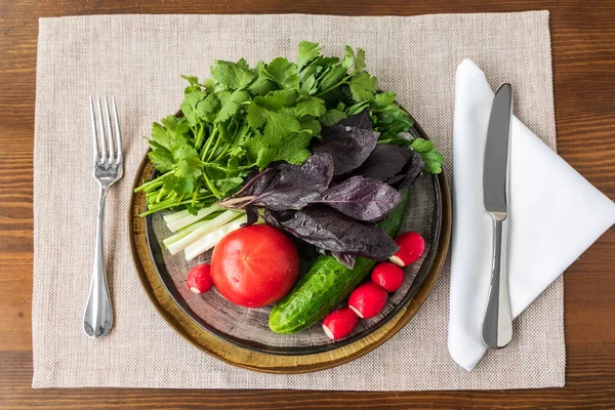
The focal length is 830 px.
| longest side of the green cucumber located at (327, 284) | 153 millimetres. |
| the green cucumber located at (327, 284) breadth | 37 millimetres. |
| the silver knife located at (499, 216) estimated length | 225 millimetres. |
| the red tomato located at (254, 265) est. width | 71 millimetres. |
